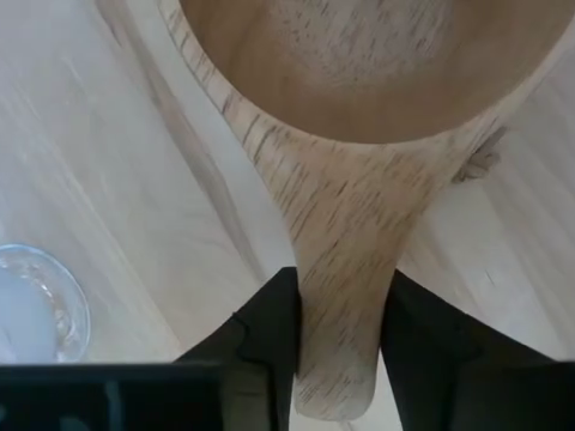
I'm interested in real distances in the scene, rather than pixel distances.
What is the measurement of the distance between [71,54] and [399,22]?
12.5 cm

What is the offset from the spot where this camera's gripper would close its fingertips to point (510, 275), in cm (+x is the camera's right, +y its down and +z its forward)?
(6.6, 0.2, 2.7)

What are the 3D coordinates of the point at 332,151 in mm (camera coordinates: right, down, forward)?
(9, -13, 79)

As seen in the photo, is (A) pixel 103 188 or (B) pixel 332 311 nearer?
(B) pixel 332 311

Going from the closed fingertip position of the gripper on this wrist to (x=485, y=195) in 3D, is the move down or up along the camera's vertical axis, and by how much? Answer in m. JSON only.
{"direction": "up", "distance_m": 0.027}

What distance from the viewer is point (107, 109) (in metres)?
0.156

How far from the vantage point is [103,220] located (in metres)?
0.166

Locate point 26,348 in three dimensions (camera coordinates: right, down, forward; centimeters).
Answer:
(-12.5, 6.4, 18.8)

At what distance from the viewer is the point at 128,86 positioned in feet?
0.499

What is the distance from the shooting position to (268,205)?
0.149 meters

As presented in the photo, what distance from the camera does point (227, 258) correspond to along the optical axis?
0.157m

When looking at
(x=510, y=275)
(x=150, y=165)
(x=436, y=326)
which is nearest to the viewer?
(x=436, y=326)

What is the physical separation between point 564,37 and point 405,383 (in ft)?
0.245

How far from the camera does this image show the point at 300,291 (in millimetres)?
86

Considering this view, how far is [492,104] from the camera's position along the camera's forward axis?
75 mm

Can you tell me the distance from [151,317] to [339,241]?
120 millimetres

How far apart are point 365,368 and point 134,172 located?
0.387 ft

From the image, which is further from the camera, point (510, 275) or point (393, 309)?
point (510, 275)

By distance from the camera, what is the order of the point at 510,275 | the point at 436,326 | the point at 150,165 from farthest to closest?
the point at 150,165 > the point at 510,275 > the point at 436,326

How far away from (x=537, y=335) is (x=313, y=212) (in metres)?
0.112

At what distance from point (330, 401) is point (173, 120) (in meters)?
0.114

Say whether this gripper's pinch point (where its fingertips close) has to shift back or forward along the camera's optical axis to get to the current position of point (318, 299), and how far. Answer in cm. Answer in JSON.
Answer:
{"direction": "back", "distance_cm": 2.3}

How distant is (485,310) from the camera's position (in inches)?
5.50

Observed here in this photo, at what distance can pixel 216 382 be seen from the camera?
0.116 feet

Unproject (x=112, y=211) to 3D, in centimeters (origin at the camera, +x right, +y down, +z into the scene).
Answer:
(-7.3, -0.2, 16.4)

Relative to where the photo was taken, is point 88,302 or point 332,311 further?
point 88,302

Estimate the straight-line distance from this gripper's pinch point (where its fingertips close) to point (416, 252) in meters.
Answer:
0.047
